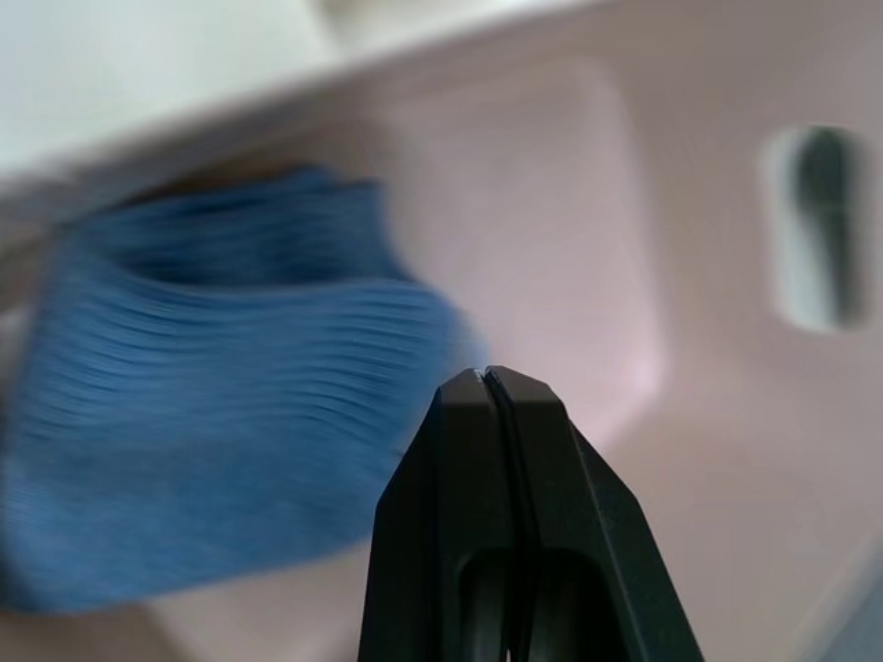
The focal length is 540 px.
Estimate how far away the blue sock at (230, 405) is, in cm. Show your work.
Actual size ≈ 9.3 cm
Edges: (183, 196), (267, 568)
Size in pixels = √((267 − 183)² + (568 − 196)²) = 381 px
Depth = focal length × actual size ÷ size in pixels = 540 × 9.3 ÷ 381 = 13.2 cm
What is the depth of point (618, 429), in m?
0.223
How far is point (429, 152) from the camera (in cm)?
15.9
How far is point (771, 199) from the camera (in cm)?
17.7
